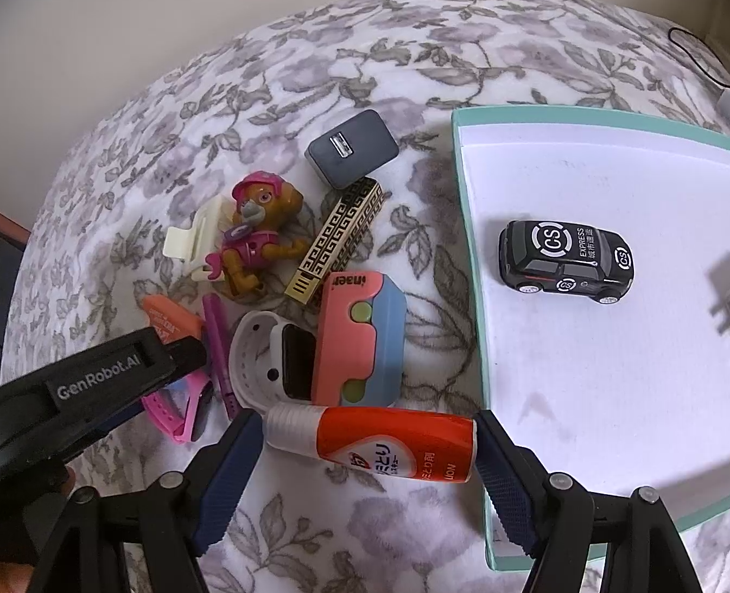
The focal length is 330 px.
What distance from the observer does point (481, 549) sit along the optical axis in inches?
4.63

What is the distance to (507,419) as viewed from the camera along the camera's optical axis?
134 mm

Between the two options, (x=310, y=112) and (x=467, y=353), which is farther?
(x=310, y=112)

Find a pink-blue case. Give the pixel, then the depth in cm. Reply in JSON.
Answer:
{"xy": [362, 342], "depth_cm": 14.8}

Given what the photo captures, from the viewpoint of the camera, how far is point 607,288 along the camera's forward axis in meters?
0.125

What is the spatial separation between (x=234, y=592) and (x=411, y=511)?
13.5 cm

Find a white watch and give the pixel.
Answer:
(268, 358)

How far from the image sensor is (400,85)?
21.3 centimetres

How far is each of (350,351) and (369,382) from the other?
0.016m

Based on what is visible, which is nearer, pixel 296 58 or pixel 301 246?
pixel 301 246

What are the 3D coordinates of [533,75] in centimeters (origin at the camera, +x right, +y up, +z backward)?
(12.5, 16.9, -18.7)

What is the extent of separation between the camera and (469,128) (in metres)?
0.170

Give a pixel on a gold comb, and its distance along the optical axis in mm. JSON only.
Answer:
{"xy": [340, 239], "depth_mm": 168}

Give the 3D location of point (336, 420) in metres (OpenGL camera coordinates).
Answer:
(-0.009, -0.039, -0.100)

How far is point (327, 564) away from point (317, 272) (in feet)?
0.510

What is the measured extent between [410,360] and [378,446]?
0.068 meters

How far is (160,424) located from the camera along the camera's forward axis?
0.168m

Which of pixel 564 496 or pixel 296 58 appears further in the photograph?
pixel 296 58

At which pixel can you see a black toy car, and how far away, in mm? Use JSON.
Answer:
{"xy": [565, 261], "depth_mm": 123}

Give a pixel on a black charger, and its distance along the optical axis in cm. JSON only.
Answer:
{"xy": [351, 147], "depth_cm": 15.8}

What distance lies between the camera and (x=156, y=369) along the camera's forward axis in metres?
0.100

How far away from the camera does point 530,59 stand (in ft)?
0.648

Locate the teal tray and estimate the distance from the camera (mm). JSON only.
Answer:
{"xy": [465, 212], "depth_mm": 142}
